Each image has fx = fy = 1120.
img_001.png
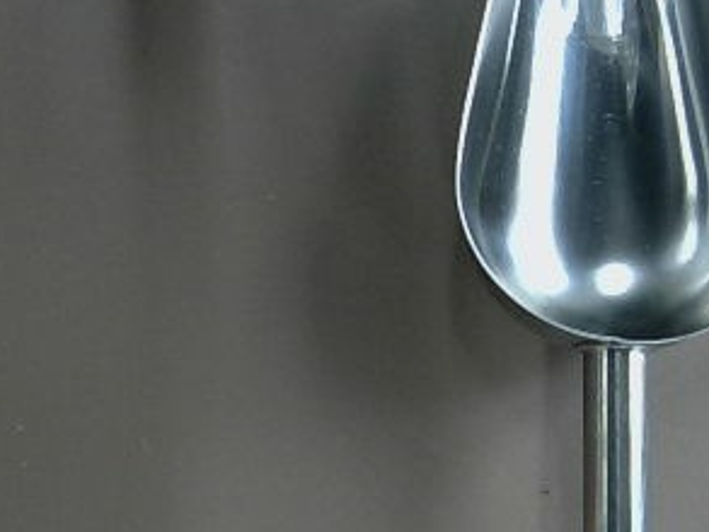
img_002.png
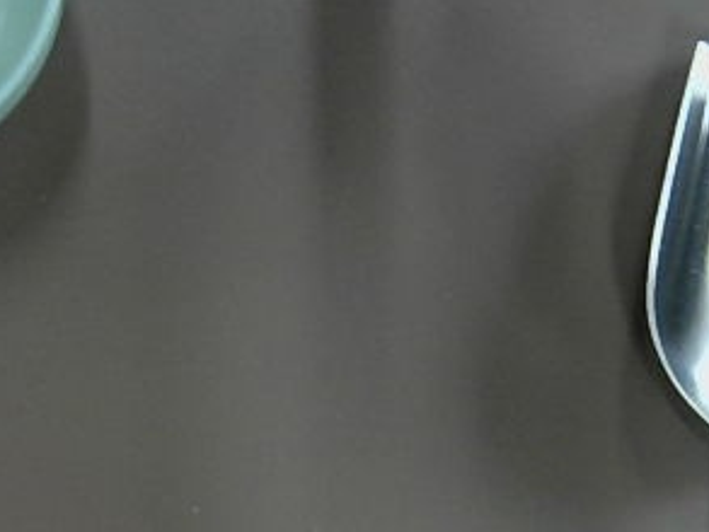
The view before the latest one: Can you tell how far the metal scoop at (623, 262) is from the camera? About 0.341 m from the camera.
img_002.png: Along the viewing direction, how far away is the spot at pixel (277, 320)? Approximately 0.373 m.
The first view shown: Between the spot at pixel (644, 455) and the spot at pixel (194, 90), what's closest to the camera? The spot at pixel (644, 455) is closest.
